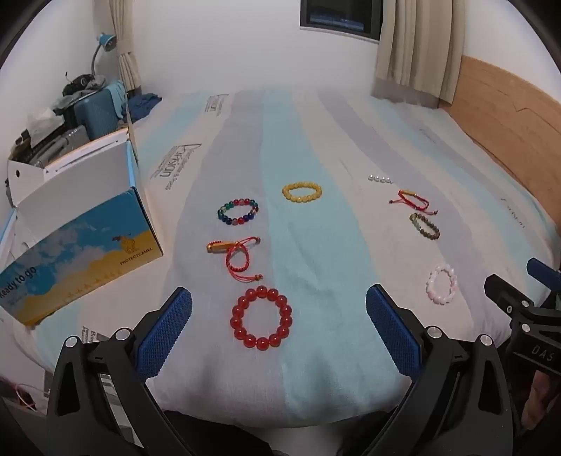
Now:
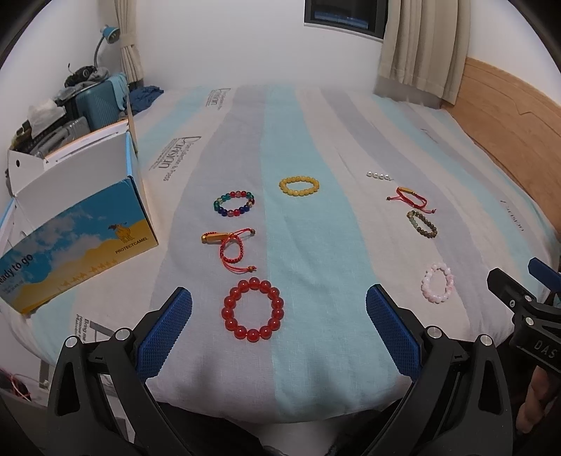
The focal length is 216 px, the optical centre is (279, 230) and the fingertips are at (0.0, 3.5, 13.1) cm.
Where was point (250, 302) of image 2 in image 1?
[258, 310]
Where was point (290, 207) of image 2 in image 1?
[294, 214]
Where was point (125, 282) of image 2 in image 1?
[130, 293]
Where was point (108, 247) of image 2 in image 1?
[112, 258]
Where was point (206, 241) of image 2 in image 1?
[212, 251]
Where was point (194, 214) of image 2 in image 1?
[198, 224]
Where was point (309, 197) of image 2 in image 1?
[312, 203]
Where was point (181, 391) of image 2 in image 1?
[189, 399]
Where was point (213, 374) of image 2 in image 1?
[222, 383]
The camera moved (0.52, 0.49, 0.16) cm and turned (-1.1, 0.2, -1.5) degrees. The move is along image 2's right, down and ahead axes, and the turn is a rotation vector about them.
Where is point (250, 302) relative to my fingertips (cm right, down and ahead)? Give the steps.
In image 1: (258, 310)
Lens distortion: small
Without the rotation = (258, 310) rotated by (1.1, -0.2, 1.5) degrees = (255, 305)
Parallax in x = 255 - 250 = 5 px, too small to triangulate
Depth by eye ~ 23.5 cm
Right of the camera ~ -3.2 cm
Down from the camera ~ 8.2 cm
Offset = (right, down, depth) - fingertips = (-3.2, 8.2, 23.5) - (0.0, 3.5, 13.1) = (-3.2, 4.7, 10.4) cm
Between the fingers? no
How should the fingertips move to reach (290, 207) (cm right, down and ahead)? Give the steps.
In image 1: (294, 214)
Lens distortion: small
Without the rotation = (294, 214) rotated by (1.1, -0.2, 1.5) degrees = (294, 210)
Parallax in x = 294 - 290 = 4 px, too small to triangulate
Depth by eye ~ 34.6 cm
Right of the camera = (x - centre x) * depth / focal length = (290 - 279) * 34.6 / 216 = 1.8 cm
Down from the camera = (y - centre y) * depth / focal length = (207 - 230) * 34.6 / 216 = -3.7 cm
Offset = (right, down, depth) - fingertips = (1.8, -3.7, 34.6) - (0.0, 3.5, 13.1) = (1.8, -7.2, 21.5) cm
Between the fingers? no
